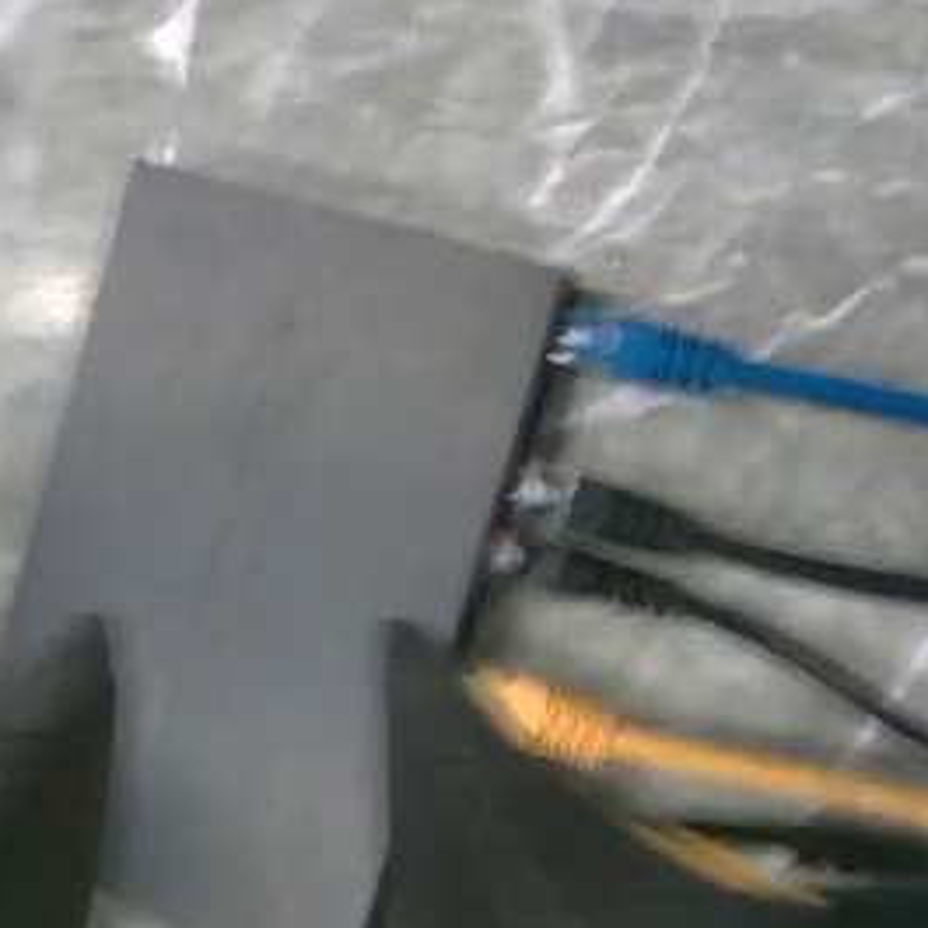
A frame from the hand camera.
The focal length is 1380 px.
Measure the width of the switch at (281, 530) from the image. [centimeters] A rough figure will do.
10 centimeters.
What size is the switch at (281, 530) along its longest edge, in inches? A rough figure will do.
6 inches.
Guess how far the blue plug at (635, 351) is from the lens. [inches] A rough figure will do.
11 inches.
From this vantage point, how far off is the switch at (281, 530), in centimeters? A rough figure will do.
29 centimeters.
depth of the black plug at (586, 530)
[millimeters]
277 millimeters.
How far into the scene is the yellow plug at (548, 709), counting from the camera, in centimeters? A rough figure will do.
28 centimeters.
